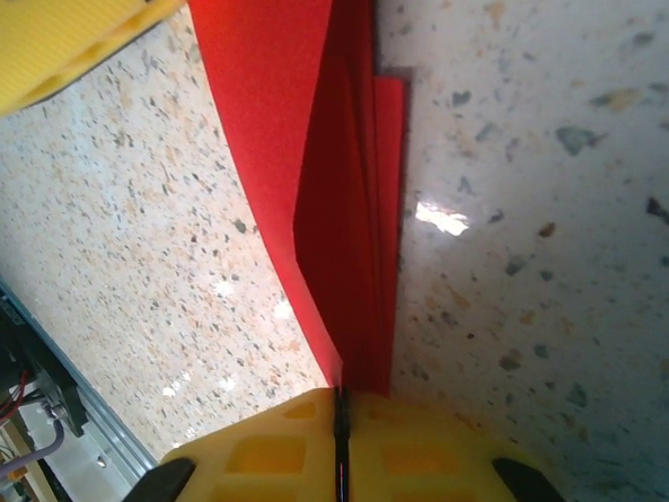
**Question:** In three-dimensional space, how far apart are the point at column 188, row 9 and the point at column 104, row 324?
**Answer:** Roughly 16.9 cm in a straight line.

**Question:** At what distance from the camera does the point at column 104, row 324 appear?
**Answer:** It's about 20.8 cm away.

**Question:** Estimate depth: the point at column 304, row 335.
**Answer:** Roughly 10.1 cm.

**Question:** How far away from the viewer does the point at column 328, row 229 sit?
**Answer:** Approximately 7.5 cm.

